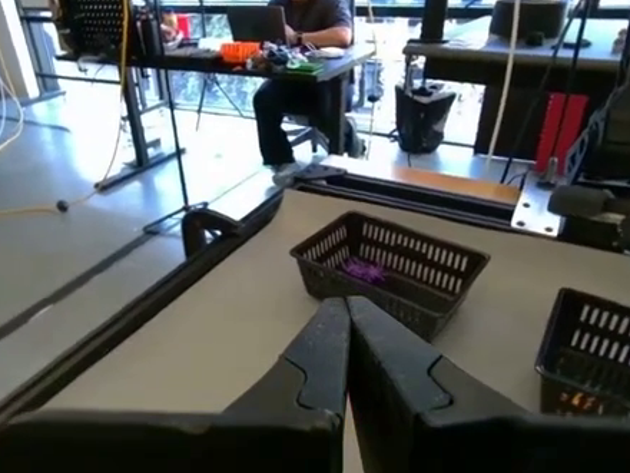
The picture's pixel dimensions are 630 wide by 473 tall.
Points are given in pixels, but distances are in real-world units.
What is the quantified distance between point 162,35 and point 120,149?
50.74 inches

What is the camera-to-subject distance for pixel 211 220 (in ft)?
1.791

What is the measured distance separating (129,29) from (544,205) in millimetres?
2104

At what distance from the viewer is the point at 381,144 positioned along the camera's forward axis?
9.795 feet

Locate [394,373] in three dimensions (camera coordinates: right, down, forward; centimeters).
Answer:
(1.2, 2.0, 6.9)

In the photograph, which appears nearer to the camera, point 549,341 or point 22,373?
point 549,341

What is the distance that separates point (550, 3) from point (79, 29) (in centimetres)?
215.2

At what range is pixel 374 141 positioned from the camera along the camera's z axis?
118.50 inches

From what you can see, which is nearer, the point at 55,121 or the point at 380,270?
the point at 380,270

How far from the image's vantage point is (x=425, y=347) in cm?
8.0

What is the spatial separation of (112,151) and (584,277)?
3.389 m

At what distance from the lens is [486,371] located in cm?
38.3

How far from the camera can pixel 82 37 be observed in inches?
88.09

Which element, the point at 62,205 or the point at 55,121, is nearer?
the point at 62,205

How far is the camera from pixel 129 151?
319.5 cm

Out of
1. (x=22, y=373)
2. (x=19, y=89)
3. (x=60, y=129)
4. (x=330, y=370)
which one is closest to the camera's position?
(x=330, y=370)

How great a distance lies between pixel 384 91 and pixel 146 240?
5.728ft

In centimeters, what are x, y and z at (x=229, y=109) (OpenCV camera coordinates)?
(-65.3, -96.5, 350.8)

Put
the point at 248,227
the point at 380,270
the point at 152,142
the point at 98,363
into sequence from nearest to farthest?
the point at 98,363 → the point at 380,270 → the point at 248,227 → the point at 152,142

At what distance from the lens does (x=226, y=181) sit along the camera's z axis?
9.179 feet

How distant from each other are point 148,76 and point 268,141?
1.172 meters

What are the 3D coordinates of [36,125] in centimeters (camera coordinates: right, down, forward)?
(-236.8, -94.4, 378.4)

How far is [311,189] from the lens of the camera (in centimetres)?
65.4
